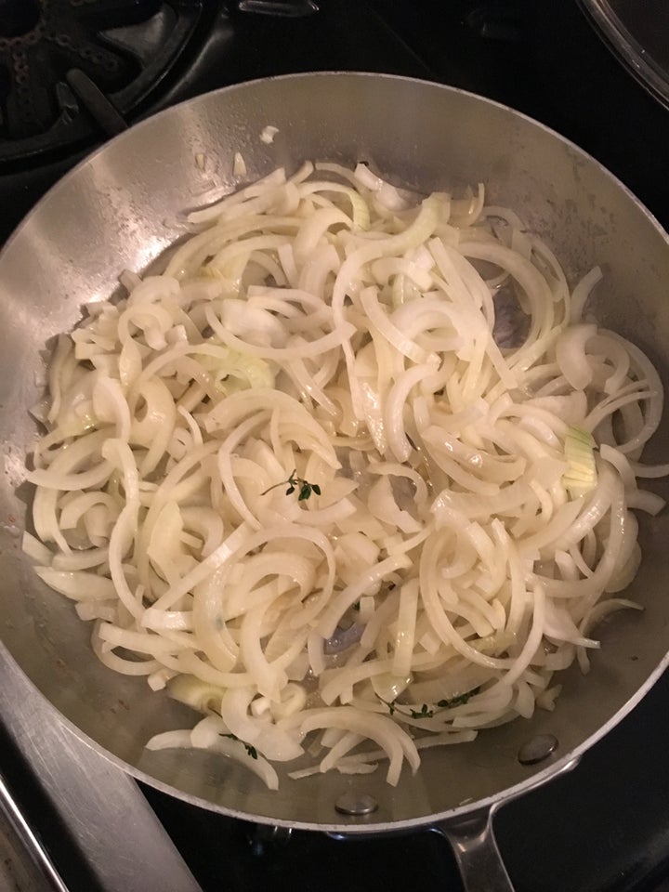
the thyme sprig located at (431, 709) distance from lens (centimeters):
46.9
the thyme sprig located at (431, 709) longest visible dimension (centimeters):
3.8
